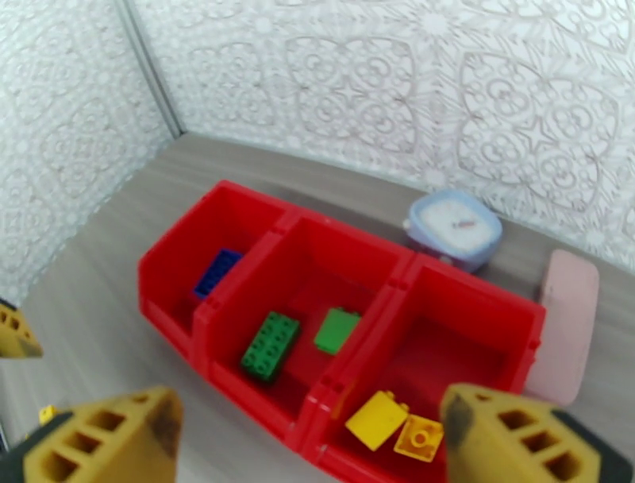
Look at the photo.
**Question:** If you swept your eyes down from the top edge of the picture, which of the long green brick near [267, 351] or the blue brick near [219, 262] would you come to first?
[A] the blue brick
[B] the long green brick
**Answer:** A

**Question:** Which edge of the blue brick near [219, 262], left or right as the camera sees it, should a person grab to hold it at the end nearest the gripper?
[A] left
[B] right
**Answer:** B

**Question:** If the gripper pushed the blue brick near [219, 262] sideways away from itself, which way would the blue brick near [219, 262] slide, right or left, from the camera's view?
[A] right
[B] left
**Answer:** B

